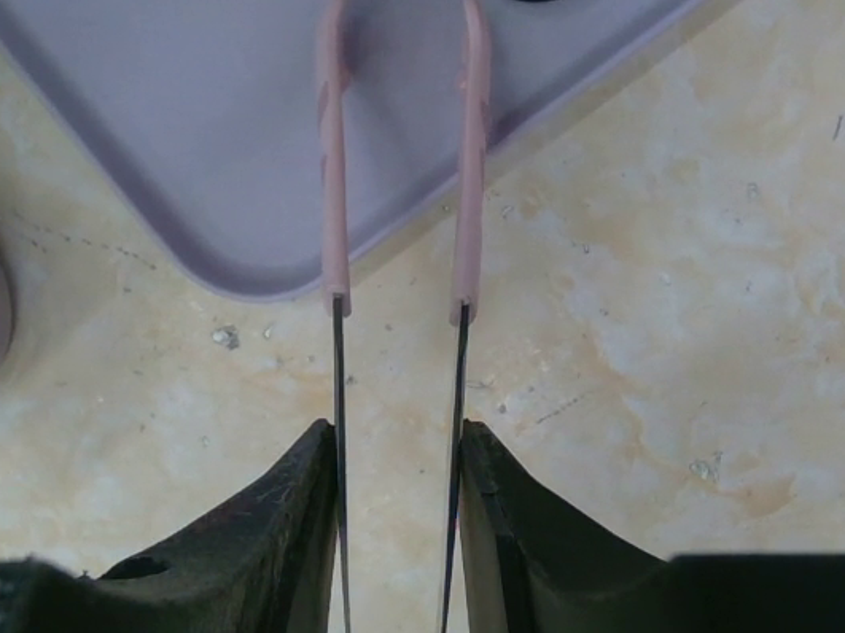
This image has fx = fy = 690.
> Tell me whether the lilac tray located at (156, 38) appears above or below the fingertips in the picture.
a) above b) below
a) above
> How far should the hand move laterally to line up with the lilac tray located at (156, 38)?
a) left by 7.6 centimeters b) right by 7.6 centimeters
a) left by 7.6 centimeters
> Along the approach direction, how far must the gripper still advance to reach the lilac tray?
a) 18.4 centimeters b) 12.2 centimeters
b) 12.2 centimeters
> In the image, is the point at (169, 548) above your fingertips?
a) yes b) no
b) no
